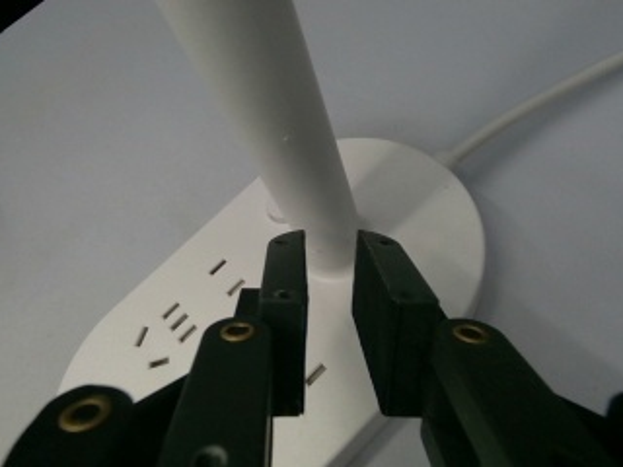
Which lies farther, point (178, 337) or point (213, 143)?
point (213, 143)

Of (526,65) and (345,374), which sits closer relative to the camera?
(345,374)

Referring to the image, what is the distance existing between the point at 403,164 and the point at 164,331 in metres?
0.111

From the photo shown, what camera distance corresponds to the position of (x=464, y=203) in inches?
5.98

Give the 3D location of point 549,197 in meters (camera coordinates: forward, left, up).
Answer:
(0.176, -0.096, 0.015)

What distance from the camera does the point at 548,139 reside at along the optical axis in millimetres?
188

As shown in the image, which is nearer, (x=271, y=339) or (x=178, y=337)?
(x=271, y=339)

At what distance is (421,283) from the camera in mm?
81

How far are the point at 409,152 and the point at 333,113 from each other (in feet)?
0.247

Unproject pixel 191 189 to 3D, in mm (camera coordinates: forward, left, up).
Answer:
(230, 66, 24)

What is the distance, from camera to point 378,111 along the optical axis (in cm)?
22.2

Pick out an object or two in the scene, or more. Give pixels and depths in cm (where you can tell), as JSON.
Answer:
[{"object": "small round button", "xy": [275, 209]}, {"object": "stem", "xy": [285, 125], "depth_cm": 9.0}]

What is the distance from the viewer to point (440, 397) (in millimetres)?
69

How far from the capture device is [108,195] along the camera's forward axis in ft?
0.806

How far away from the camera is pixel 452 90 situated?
216 mm

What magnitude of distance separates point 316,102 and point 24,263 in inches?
8.94

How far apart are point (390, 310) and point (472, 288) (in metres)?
0.072

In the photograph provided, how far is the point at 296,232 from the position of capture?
10.4cm
